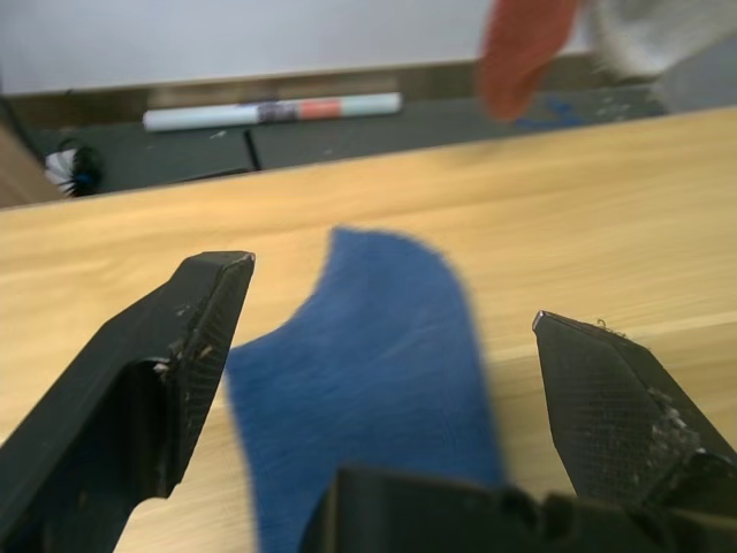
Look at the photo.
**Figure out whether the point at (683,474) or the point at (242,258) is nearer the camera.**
the point at (683,474)

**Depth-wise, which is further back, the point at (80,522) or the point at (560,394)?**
the point at (560,394)

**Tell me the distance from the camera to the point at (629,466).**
7.0 cm

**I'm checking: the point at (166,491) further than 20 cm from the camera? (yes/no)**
no

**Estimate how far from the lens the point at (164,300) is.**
7.2 cm

